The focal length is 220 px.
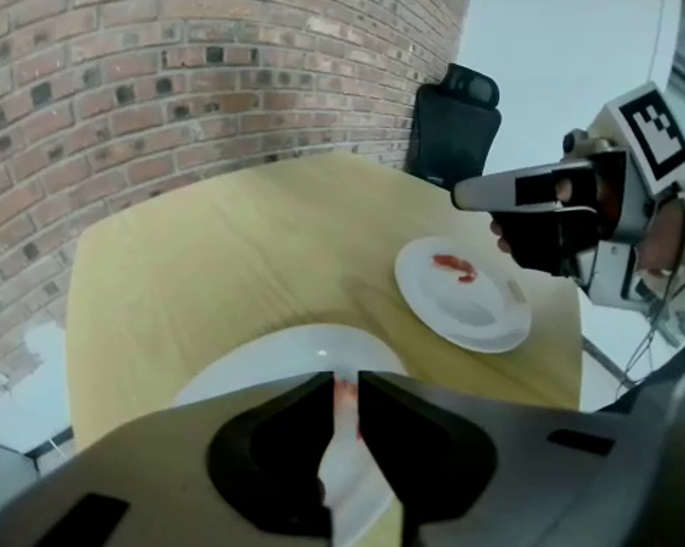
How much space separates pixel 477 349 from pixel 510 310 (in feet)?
0.250

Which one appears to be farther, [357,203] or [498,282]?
[357,203]

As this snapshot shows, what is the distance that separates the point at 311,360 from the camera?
14.3 cm

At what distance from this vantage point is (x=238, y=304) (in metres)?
0.176

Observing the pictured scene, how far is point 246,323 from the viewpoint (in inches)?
6.47

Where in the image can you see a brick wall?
(173, 68)

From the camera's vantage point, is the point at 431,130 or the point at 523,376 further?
the point at 431,130

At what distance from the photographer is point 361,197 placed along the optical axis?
33.9 centimetres

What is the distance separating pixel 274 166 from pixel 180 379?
0.423m

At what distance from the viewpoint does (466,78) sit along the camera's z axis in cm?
76.8

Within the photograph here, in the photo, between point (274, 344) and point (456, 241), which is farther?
point (456, 241)

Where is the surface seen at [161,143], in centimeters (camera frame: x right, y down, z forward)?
(-42.1, -29.7, 36.8)

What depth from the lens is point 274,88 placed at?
467 millimetres

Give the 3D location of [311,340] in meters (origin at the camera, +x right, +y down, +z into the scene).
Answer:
(-0.022, 0.047, 0.147)

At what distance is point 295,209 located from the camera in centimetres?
29.3

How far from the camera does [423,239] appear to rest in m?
0.251

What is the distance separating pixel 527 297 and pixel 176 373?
0.353 m

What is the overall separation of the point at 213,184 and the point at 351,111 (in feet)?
2.072

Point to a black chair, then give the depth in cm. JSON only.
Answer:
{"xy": [452, 125], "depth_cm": 89.8}
